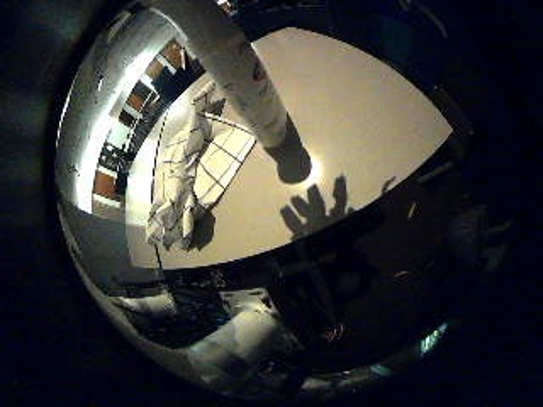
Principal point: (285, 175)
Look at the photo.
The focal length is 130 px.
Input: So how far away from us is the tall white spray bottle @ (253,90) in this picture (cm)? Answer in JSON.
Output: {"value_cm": 12.0}
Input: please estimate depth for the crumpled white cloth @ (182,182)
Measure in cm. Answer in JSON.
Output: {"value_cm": 19.4}
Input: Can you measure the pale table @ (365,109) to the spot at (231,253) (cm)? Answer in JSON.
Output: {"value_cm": 33.0}
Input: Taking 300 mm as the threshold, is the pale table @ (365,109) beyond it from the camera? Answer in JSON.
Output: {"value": false}
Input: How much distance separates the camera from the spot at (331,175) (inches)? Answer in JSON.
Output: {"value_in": 6.7}
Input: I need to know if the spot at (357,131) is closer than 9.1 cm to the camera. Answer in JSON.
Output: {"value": false}
